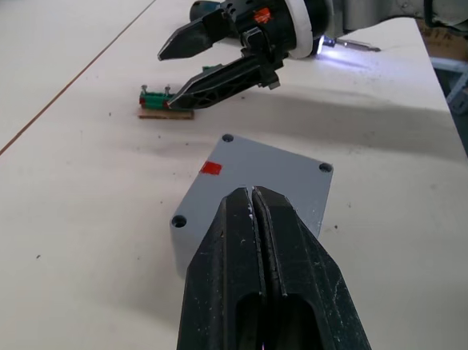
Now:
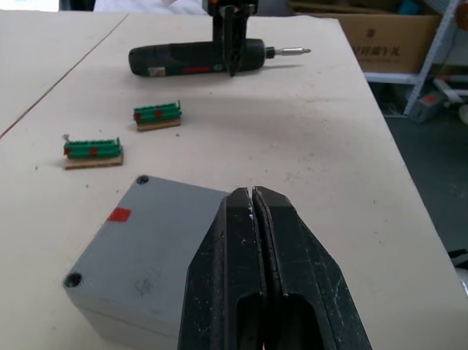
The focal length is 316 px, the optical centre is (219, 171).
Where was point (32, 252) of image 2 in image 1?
[114, 190]
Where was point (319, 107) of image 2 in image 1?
[382, 86]
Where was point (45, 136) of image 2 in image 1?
[116, 83]
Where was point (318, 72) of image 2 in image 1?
[382, 50]
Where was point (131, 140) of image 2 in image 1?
hidden
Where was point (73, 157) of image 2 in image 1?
[147, 107]
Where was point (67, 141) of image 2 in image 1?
[144, 92]
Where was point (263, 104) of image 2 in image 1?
[326, 77]
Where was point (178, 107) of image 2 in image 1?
hidden
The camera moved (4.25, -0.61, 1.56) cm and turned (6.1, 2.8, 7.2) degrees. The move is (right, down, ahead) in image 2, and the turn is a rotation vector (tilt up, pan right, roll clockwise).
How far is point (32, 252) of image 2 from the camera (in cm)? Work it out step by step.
Same point in image 1: (114, 190)
Lens distortion: small
Without the rotation = (114, 190) rotated by (-6.1, -2.8, -7.2) degrees = (100, 239)
Shift in x = 100 − 32 = 68 px
Pixels from centre = 100 − 219 = -119 px
Depth = (focal length × move right − pixels from centre × move ahead) / shift = (316 × 4.25 − (-119) × 1.56) / 68 = (1343 − (-185.64)) / 68 = 1528.64 / 68 = 22.5 cm
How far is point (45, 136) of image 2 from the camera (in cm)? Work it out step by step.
Same point in image 1: (116, 83)
Lens distortion: small
Without the rotation = (116, 83) rotated by (-6.1, -2.8, -7.2) degrees = (93, 131)
Shift in x = 93 − 45 = 48 px
Pixels from centre = 93 − 219 = -126 px
Depth = (focal length × move right − pixels from centre × move ahead) / shift = (316 × 4.25 − (-126) × 1.56) / 48 = (1343 − (-196.56)) / 48 = 1539.56 / 48 = 32.1 cm
